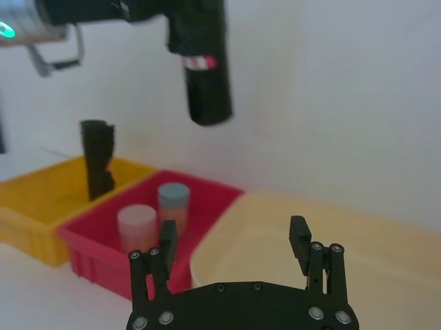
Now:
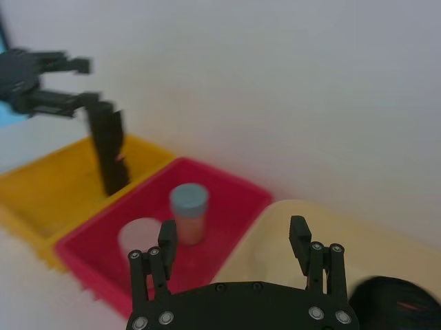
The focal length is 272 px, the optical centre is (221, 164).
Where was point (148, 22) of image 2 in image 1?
[140, 41]
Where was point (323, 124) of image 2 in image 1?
[287, 108]
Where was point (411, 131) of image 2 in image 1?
[351, 105]
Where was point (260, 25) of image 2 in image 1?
[233, 37]
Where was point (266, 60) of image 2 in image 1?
[239, 62]
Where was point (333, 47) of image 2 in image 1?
[288, 48]
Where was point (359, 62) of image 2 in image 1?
[307, 57]
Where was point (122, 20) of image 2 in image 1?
[117, 42]
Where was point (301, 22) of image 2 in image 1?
[263, 32]
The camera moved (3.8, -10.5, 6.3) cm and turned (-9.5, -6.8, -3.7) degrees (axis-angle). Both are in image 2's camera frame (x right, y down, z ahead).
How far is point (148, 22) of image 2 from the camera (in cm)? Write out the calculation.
In image 1: (140, 41)
Lens distortion: small
Without the rotation = (140, 41) rotated by (9.5, 6.8, 3.7) degrees = (178, -18)
Disparity in y = -18 − 22 = -40 px
Pixels from centre = -18 − 164 = -182 px
Depth = (focal length × move down − pixels from centre × move ahead) ÷ disparity = (272 × (-10.5) − (-182) × 6.3) ÷ (-40) = (-2856 − (-1146.6)) ÷ (-40) = -1709.4 ÷ (-40) = 42.7 cm
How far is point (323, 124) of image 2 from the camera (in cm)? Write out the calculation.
In image 1: (287, 108)
Lens distortion: small
Without the rotation = (287, 108) rotated by (9.5, 6.8, 3.7) degrees = (332, 62)
Disparity in y = 62 − 124 = -62 px
Pixels from centre = 62 − 164 = -102 px
Depth = (focal length × move down − pixels from centre × move ahead) ÷ disparity = (272 × (-10.5) − (-102) × 6.3) ÷ (-62) = (-2856 − (-642.6)) ÷ (-62) = -2213.4 ÷ (-62) = 35.7 cm
